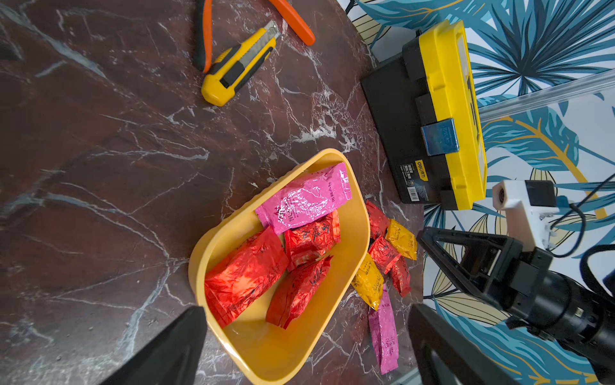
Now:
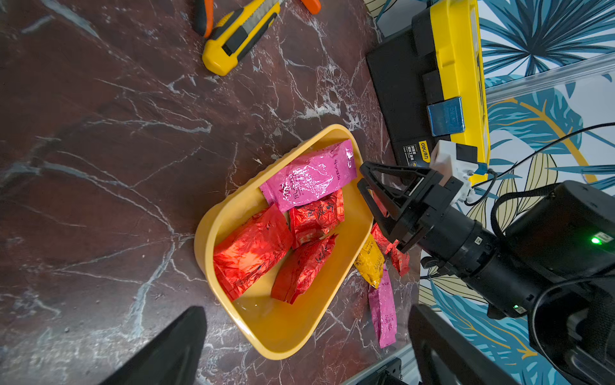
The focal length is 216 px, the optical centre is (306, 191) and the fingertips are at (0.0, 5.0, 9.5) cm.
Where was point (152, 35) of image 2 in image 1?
[155, 73]
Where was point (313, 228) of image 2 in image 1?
[309, 249]
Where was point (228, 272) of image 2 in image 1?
[222, 296]
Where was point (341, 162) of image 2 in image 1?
[335, 185]
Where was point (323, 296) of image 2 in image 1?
[319, 319]
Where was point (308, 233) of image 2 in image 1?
[304, 254]
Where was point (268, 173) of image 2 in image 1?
[264, 196]
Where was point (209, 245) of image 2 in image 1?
[201, 270]
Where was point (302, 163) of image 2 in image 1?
[297, 186]
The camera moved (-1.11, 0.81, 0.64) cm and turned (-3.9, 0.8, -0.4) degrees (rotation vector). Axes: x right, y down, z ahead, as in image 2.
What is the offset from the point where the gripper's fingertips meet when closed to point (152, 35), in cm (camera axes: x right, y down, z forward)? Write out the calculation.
Match in image 1: (155, 73)
Lens distortion: small, but non-square pixels can throw off triangulation
Estimated depth ≈ 19.2 cm
Right of the camera ≈ -13.7 cm
Down from the camera ≈ -13.0 cm
From the fingertips = (right, down, depth) − fingertips = (-13.7, -13.0, 19.2) − (0.0, 5.0, 9.5) = (-13.7, -18.0, 9.7) cm
If I closed now, would that point be between the fingertips? no
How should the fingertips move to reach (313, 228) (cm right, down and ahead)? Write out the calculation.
Match in image 1: (309, 249)
Lens distortion: small
Without the rotation = (309, 249) rotated by (3.9, -0.8, 0.4) degrees = (306, 234)
Shift in x = 306 − 313 = -7 px, too small to triangulate
Estimated depth ≈ 30.1 cm
Right of the camera ≈ 1.0 cm
Down from the camera ≈ 4.8 cm
From the fingertips = (right, down, depth) − fingertips = (1.0, 4.8, 30.1) − (0.0, 5.0, 9.5) = (1.0, -0.2, 20.6) cm
If I closed now, would that point be between the fingertips? no
